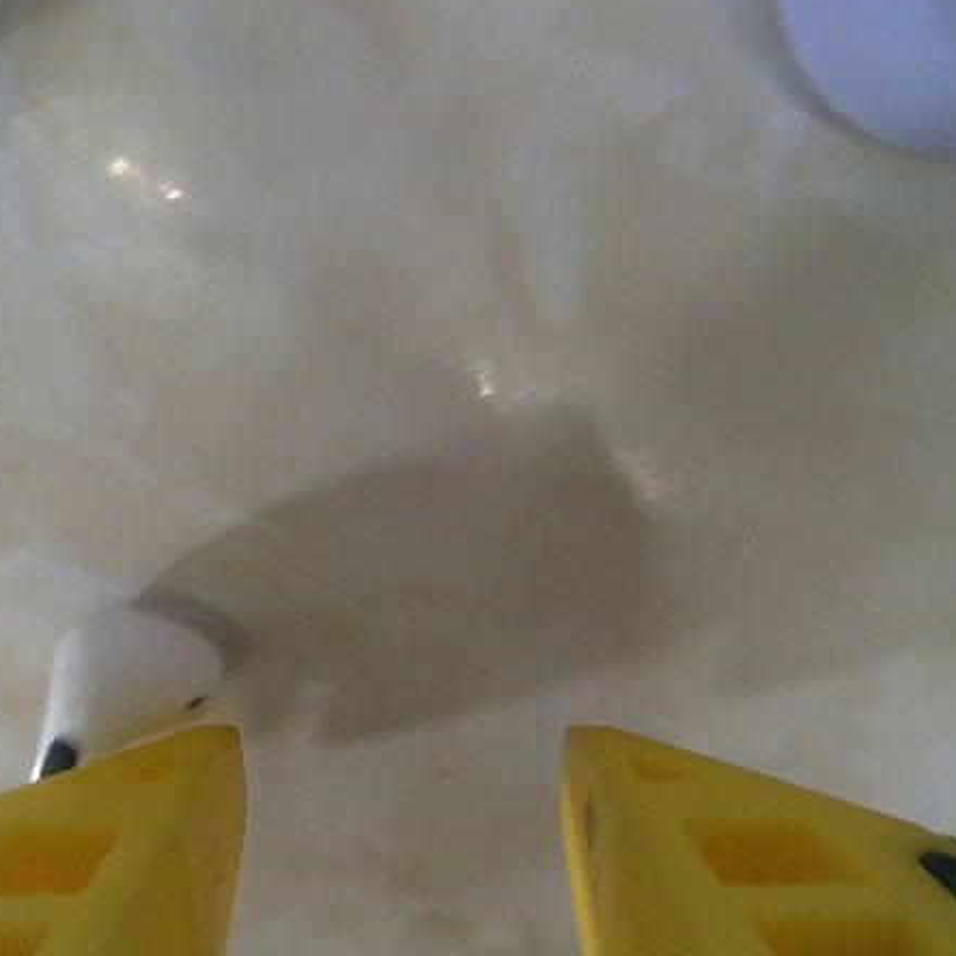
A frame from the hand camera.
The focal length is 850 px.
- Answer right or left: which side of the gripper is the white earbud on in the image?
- left
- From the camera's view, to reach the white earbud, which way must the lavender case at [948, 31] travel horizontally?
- left
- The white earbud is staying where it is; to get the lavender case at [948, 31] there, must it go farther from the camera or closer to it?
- farther
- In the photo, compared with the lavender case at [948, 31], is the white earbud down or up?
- down
